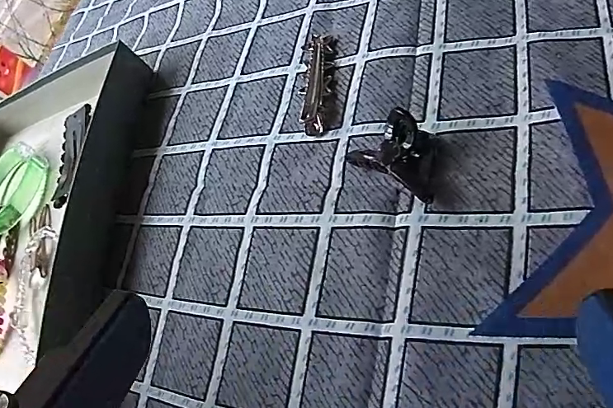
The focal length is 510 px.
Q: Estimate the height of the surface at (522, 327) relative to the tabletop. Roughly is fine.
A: Its height is 0 mm.
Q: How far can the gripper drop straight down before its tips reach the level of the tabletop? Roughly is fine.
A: The tips are 52 mm up.
